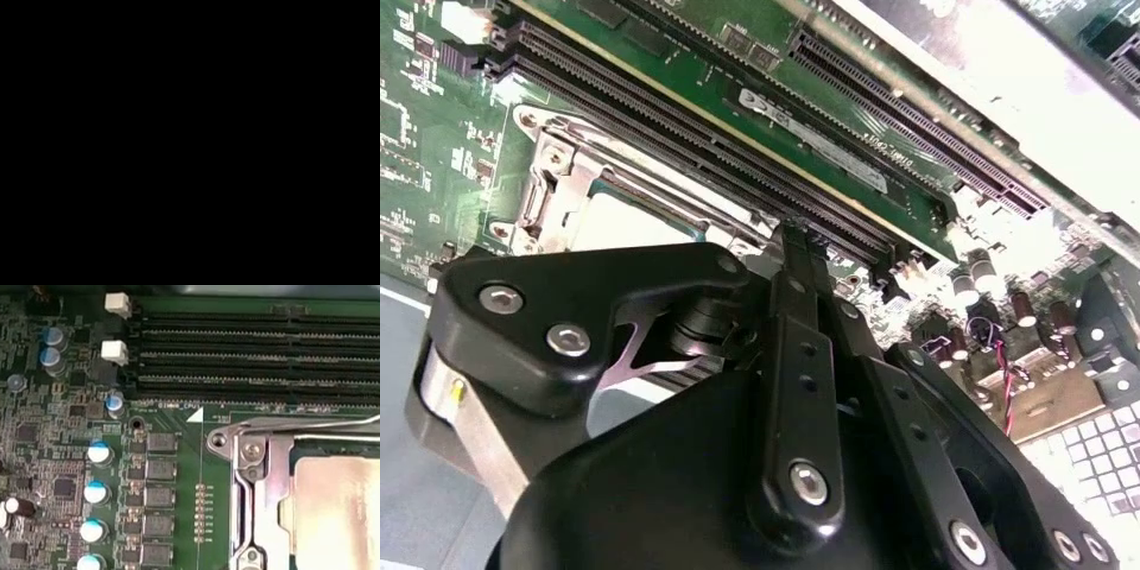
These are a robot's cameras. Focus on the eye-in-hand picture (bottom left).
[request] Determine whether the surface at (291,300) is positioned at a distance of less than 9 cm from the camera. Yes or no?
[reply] No
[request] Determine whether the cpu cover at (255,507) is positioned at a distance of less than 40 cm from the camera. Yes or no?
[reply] Yes
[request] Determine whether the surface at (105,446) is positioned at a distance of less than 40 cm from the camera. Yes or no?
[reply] Yes
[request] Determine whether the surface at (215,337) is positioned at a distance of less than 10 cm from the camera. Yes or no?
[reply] No
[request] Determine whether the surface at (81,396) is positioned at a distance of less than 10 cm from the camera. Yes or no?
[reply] No
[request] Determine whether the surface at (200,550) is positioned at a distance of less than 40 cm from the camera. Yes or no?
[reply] Yes
